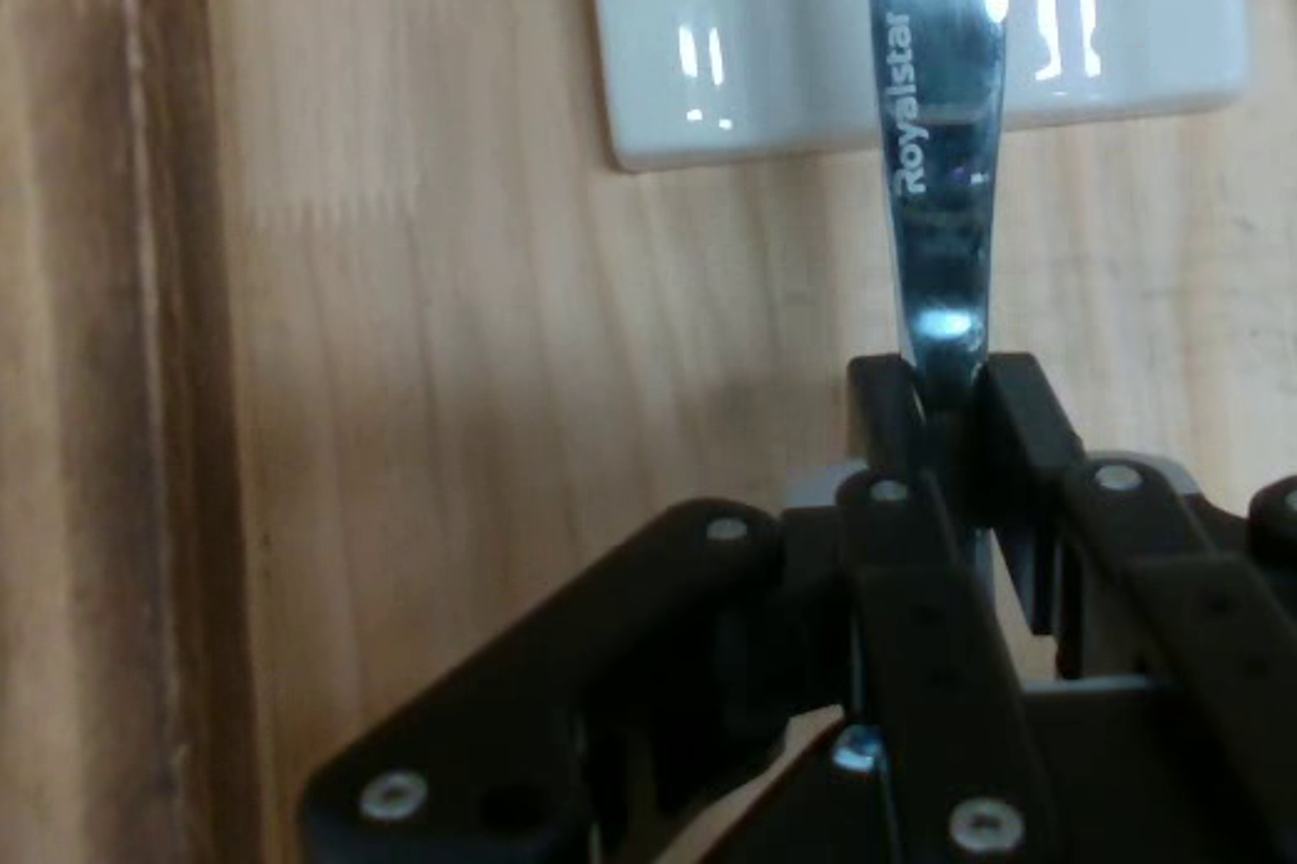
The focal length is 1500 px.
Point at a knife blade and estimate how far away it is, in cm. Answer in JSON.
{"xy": [937, 43], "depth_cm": 18.1}
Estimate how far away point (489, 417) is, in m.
0.262
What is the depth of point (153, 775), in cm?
15.4
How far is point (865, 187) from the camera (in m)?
0.255
